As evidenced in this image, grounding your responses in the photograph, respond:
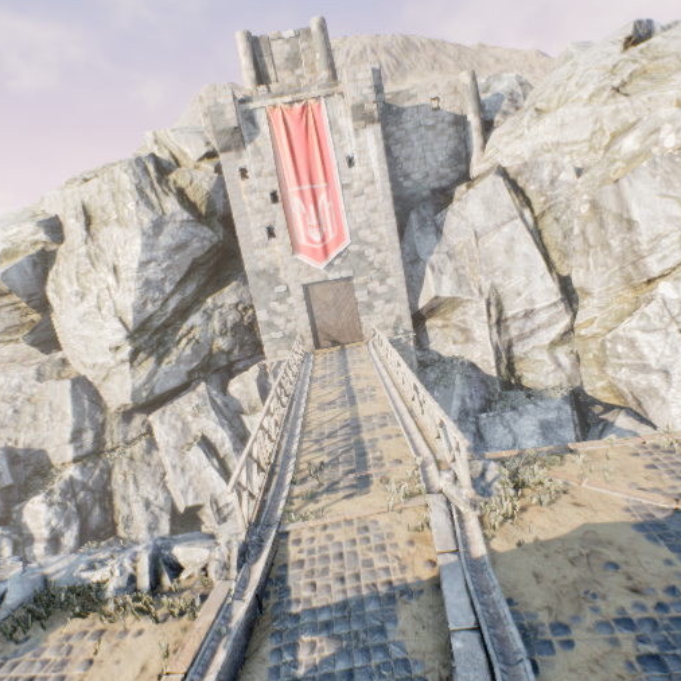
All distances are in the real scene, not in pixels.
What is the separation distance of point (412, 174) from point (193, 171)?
1350cm

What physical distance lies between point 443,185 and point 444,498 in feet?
78.2

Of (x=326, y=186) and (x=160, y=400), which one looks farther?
(x=160, y=400)

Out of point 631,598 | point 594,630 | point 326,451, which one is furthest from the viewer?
point 326,451

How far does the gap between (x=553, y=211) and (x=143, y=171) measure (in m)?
23.7

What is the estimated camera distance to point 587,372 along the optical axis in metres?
21.4

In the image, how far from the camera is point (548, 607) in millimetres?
5470

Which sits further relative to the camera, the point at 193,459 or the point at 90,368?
the point at 90,368

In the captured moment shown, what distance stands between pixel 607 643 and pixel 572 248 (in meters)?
22.2

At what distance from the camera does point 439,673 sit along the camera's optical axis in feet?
17.7

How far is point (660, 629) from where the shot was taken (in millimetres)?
4882

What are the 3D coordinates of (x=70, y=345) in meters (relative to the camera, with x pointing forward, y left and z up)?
(27.62, 17.00, -0.32)

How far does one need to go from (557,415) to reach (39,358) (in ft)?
104

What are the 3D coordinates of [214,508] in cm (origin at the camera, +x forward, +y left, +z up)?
(2396, 699, -935)

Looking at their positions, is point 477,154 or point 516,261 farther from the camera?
point 477,154

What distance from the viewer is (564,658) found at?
477 cm

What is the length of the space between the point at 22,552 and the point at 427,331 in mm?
24624

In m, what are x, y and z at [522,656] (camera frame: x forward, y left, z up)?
(4.81, -2.10, -3.63)

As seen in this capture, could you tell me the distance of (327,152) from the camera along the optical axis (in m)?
24.2

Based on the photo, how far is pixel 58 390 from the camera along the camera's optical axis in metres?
26.6

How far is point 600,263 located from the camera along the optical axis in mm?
21385

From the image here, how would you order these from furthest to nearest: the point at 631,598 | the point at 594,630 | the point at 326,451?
1. the point at 326,451
2. the point at 631,598
3. the point at 594,630

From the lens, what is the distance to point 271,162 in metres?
24.3
